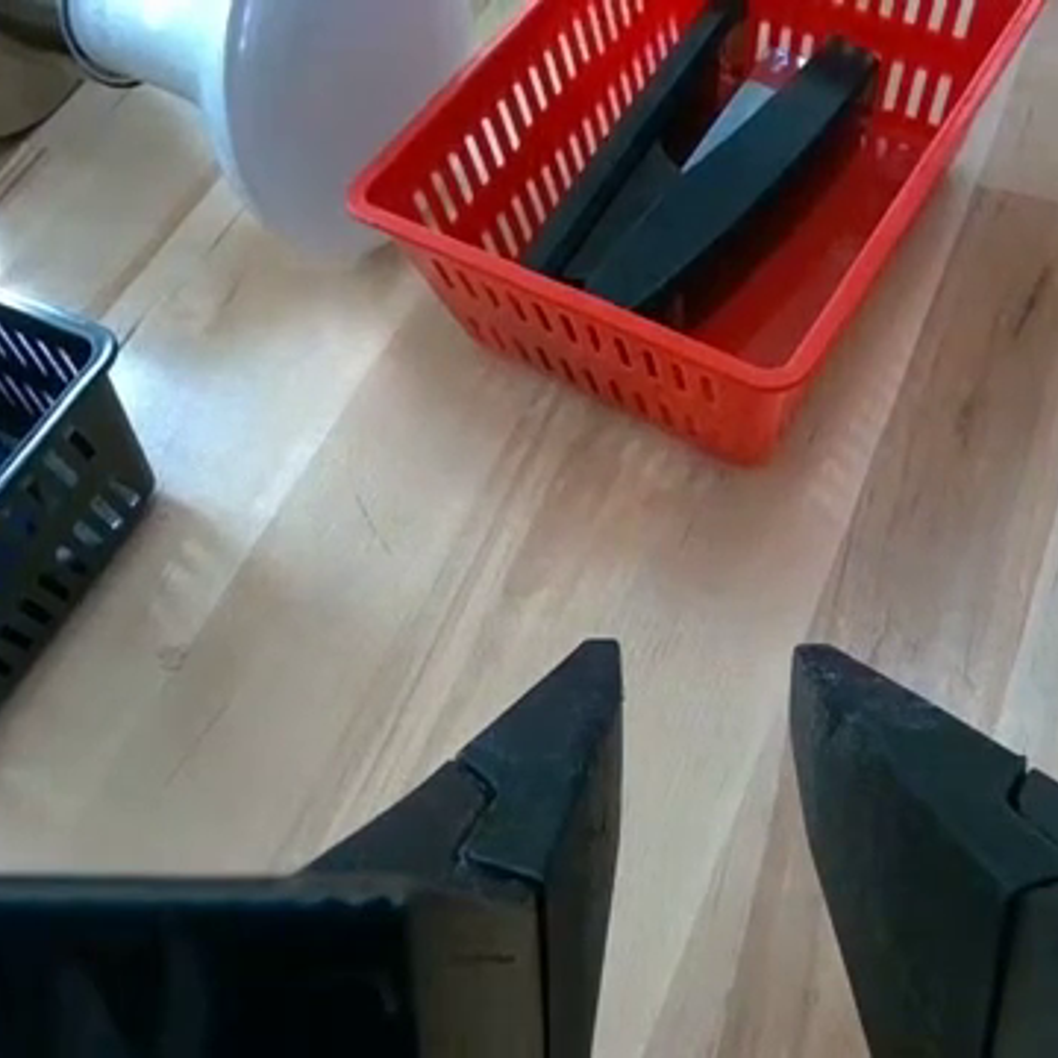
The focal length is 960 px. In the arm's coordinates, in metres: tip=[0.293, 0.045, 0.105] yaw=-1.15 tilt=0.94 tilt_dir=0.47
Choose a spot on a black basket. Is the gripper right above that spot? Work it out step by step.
Black basket: pixel (1, 592)
Where the gripper would land: (703, 904)
Offset right in the picture ≈ -0.153 m
Offset up in the picture ≈ 0.061 m
Picture right, in the arm's axes = (cos(yaw), sin(yaw)) = (cos(-1.15), sin(-1.15)) = (0.408, -0.913)
Picture up, in the arm's axes = (-sin(yaw), cos(yaw)) = (0.913, 0.408)
Move = offset right * picture right + offset up * picture up = -0.153 * (0.408, -0.913) + 0.061 * (0.913, 0.408) = (-0.007, 0.165) m
Target = tip + move = (0.293, 0.045) + (-0.007, 0.165) = (0.286, 0.210) m
Distance to move = sqrt((-0.007)^2 + 0.165^2) = 0.165 m
Lined up (within 0.02 m)? 0.165 >= 0.02, so no
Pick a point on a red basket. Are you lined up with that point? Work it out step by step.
Red basket: pixel (674, 354)
Where the gripper would land: (703, 904)
Offset right in the picture ≈ -0.002 m
Offset up in the picture ≈ 0.101 m
Picture right, in the arm's axes = (cos(yaw), sin(yaw)) = (cos(-1.15), sin(-1.15)) = (0.408, -0.913)
Picture up, in the arm's axes = (-sin(yaw), cos(yaw)) = (0.913, 0.408)
Move = offset right * picture right + offset up * picture up = -0.002 * (0.408, -0.913) + 0.101 * (0.913, 0.408) = (0.091, 0.043) m
Target = tip + move = (0.293, 0.045) + (0.091, 0.043) = (0.384, 0.088) m
Distance to move = sqrt(0.091^2 + 0.043^2) = 0.101 m
Lined up (within 0.02 m)? 0.101 >= 0.02, so no
